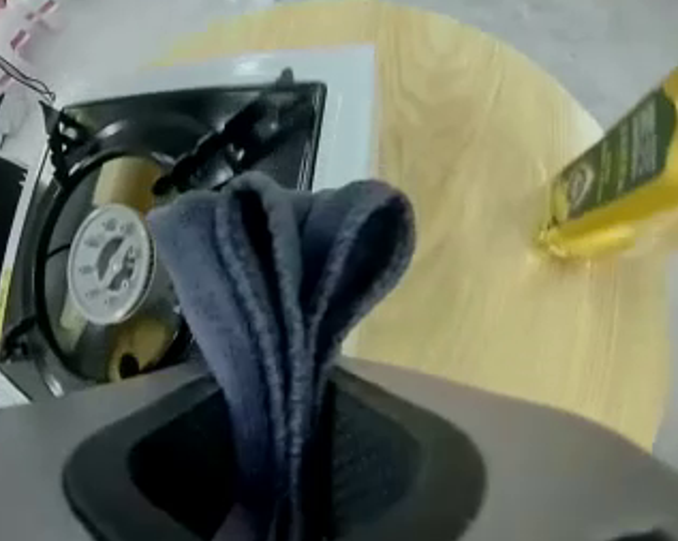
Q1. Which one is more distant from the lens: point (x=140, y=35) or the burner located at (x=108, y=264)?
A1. Point (x=140, y=35)

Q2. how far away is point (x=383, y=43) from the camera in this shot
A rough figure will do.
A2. Approx. 22 cm

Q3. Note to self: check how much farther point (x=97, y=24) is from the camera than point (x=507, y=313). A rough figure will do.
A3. Approx. 110 cm

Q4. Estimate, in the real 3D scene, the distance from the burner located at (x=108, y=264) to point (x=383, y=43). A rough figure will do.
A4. Approx. 25 cm

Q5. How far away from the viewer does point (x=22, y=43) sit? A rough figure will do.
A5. Approx. 133 cm

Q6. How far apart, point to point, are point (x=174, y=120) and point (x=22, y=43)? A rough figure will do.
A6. Approx. 304 cm

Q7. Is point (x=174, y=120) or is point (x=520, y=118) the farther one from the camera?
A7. Point (x=520, y=118)

